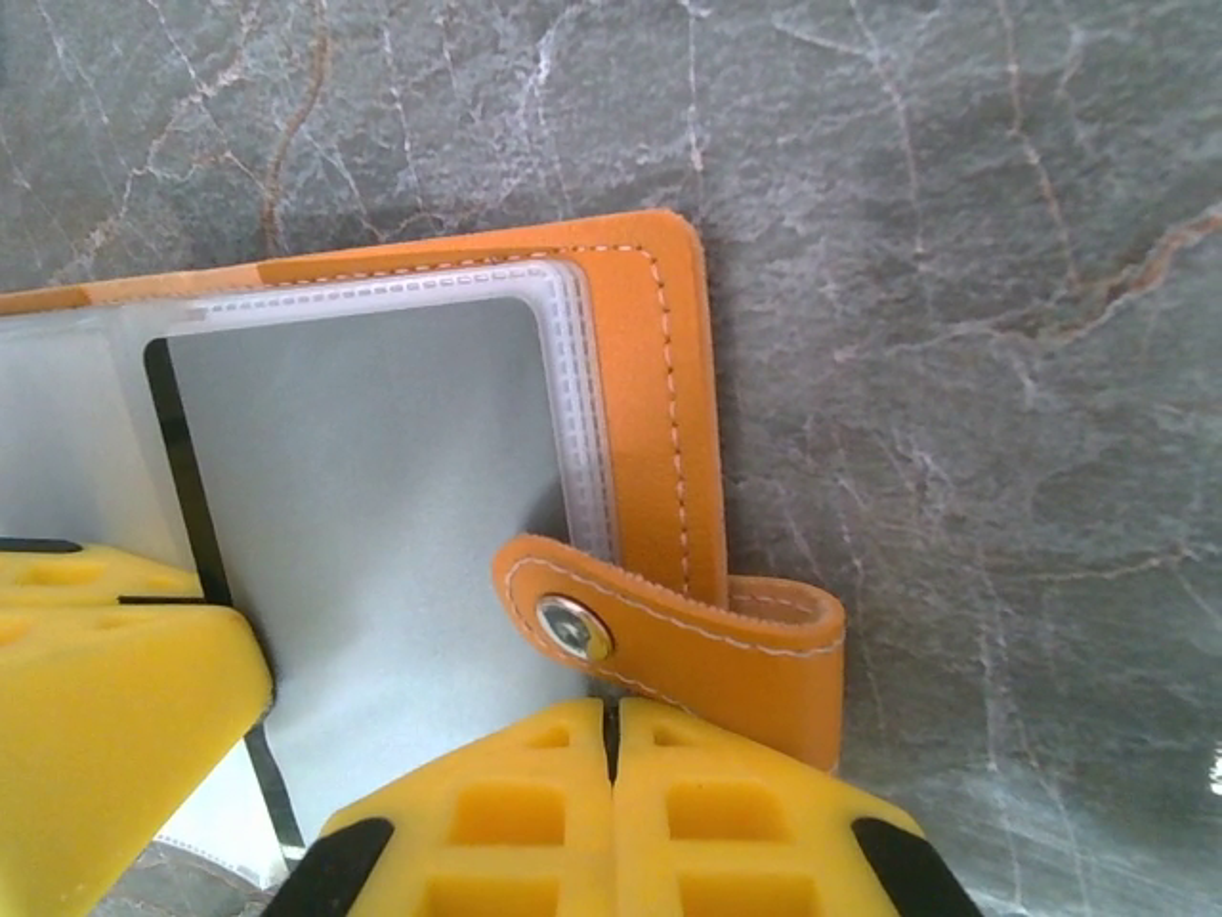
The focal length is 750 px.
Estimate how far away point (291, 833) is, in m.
0.117
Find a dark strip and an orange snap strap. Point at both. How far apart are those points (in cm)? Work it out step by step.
Dark strip: at (191, 478), depth ≈ 10.1 cm
Orange snap strap: at (669, 642), depth ≈ 7.7 cm
Difference in the image plane ≈ 6.5 cm
Depth difference = 10.1 − 7.7 = 2.4 cm
Distance = √(difference in the image plane² + depth difference²) = √(6.5² + 2.4²) = 6.9 cm
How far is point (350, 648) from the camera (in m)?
0.101
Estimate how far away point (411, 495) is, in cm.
9.1
